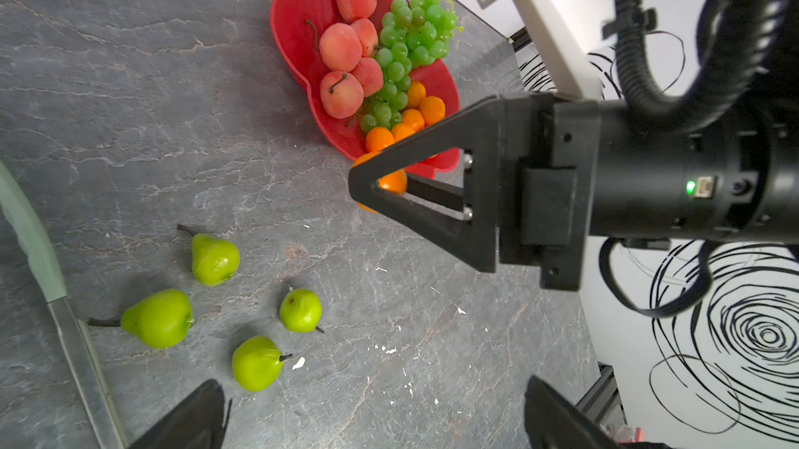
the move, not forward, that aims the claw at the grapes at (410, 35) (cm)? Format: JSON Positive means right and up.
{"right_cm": 4.2, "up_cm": 8.5}

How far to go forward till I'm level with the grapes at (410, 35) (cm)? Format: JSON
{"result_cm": 36.1}

